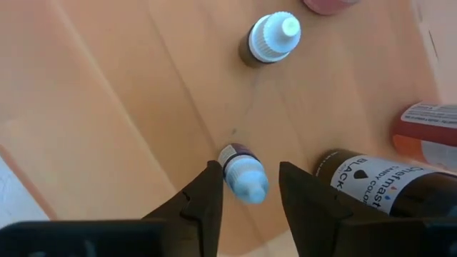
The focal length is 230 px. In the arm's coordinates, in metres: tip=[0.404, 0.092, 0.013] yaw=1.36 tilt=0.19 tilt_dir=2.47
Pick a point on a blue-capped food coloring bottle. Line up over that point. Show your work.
Blue-capped food coloring bottle: pixel (243, 175)
Spot straight below the gripper: (251, 170)
Error right in the picture: about -0.007 m
Error up in the picture: about 0.005 m (as if seen from straight overhead; perspective puts the point's pixel below the landing spot)
Picture right, in the arm's axes = (cos(yaw), sin(yaw)) = (cos(1.36), sin(1.36)) = (0.209, 0.978)
Picture up, in the arm's axes = (-sin(yaw), cos(yaw)) = (-0.978, 0.209)
Move = error right * picture right + error up * picture up = -0.007 * (0.209, 0.978) + 0.005 * (-0.978, 0.209) = (-0.006, -0.006) m
New position = tip + move = (0.404, 0.092) + (-0.006, -0.006) = (0.398, 0.086) m
Distance to move = sqrt((-0.006)^2 + (-0.006)^2) = 0.008 m
Lined up already (within 0.02 m)? 0.008 < 0.02, so yes
